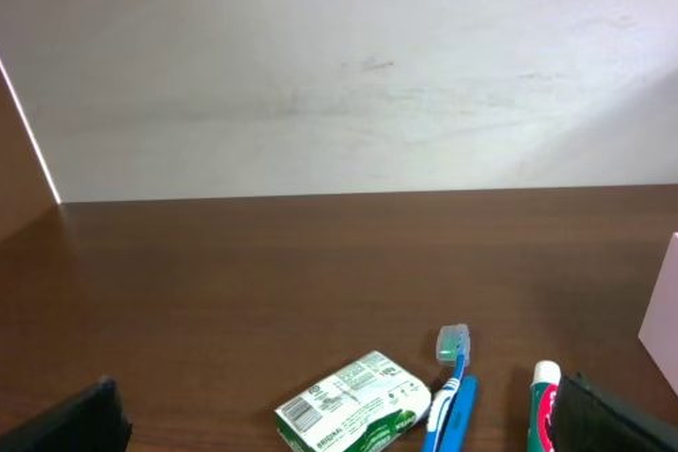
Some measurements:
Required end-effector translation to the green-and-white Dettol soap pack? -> right by 0.2 cm / down by 13.1 cm / forward by 11.4 cm
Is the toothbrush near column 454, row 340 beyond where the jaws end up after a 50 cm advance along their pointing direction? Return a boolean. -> false
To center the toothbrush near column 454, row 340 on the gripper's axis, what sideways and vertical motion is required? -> right by 8.4 cm / down by 13.7 cm
